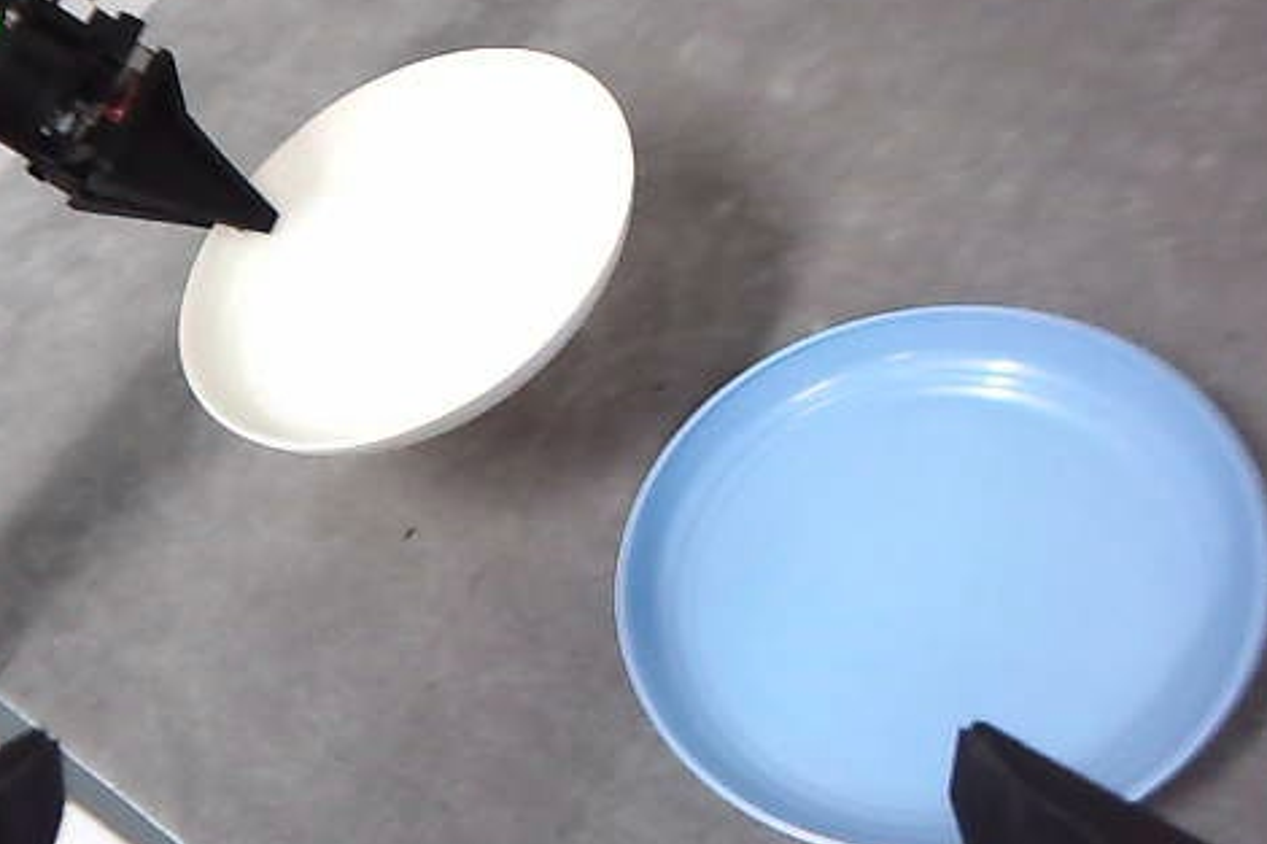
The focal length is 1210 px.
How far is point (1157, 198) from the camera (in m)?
0.452
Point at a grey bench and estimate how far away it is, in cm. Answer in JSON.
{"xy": [432, 697], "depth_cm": 46.4}
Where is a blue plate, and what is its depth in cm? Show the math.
Location: (950, 575)
Edge pixels: (632, 685), (1256, 471)
Size in the image = sqrt((1256 - 632)^2 + (685 - 471)^2) = 660 px
Real size: about 20.0 cm
Depth = focal length * real size / size in the image = 1210 * 20.0 / 660 = 36.7 cm
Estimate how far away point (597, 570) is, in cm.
46.4
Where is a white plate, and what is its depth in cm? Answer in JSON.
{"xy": [411, 244], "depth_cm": 50.2}
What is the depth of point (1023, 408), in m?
0.420
